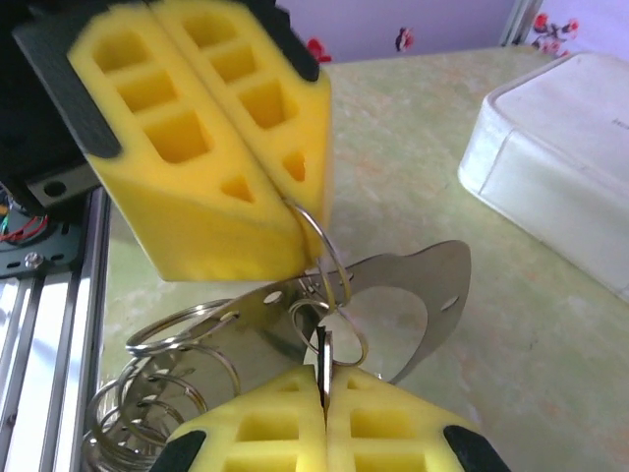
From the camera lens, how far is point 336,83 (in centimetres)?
57.4

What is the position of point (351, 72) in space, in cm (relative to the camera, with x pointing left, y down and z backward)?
(-5.4, -25.8, -59.9)

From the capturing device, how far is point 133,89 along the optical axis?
7.3cm

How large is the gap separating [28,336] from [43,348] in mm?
18

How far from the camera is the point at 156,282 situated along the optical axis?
336mm

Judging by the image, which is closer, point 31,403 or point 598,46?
point 31,403

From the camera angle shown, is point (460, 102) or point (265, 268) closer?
point (265, 268)

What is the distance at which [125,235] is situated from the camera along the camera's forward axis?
0.370m

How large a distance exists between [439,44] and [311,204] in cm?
80.2

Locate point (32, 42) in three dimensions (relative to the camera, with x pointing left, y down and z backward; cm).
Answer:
(5.5, -3.7, -7.3)

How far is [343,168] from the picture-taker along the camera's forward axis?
1.462 feet

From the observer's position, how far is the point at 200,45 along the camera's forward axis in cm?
8.5

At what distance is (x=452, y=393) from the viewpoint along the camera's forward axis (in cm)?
28.2

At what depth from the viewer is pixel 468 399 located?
0.919 ft

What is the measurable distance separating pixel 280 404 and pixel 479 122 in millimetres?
388

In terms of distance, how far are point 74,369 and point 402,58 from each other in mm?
621

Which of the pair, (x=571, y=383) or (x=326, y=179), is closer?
(x=326, y=179)
